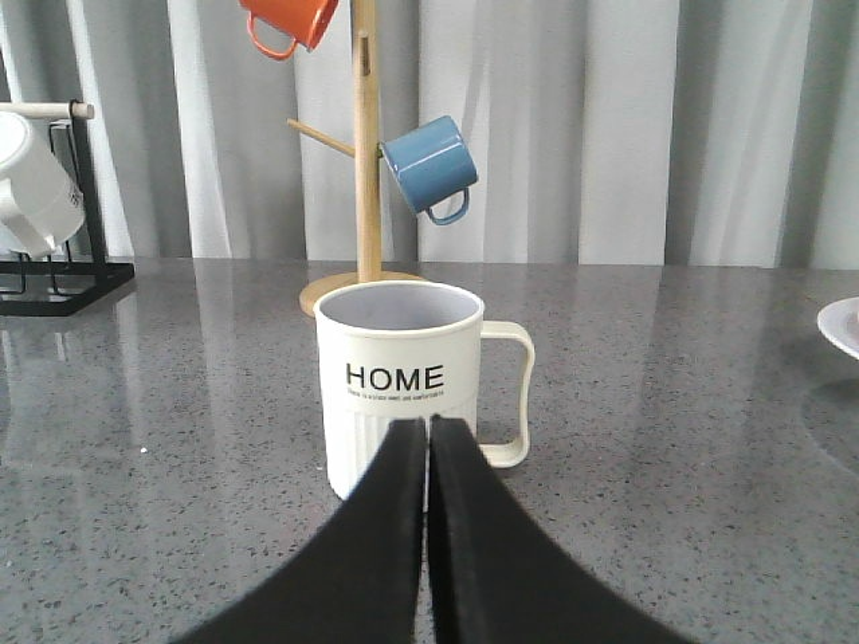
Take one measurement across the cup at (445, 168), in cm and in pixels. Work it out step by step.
Real span ≈ 6.8 cm
Edges: (401, 191), (470, 156)
Span in pixels = √((470 − 401)² + (191 − 156)²) = 77 px
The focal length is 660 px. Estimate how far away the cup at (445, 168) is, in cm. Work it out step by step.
Depth = focal length × real span ÷ span in pixels = 660 × 6.8 ÷ 77 = 58.3 cm
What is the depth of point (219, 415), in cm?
41.8
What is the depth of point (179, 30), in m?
0.690
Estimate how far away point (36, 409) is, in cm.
42.1
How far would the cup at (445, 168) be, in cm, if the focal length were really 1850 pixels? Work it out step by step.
Depth = focal length × real span ÷ span in pixels = 1850 × 6.8 ÷ 77 = 163.4 cm
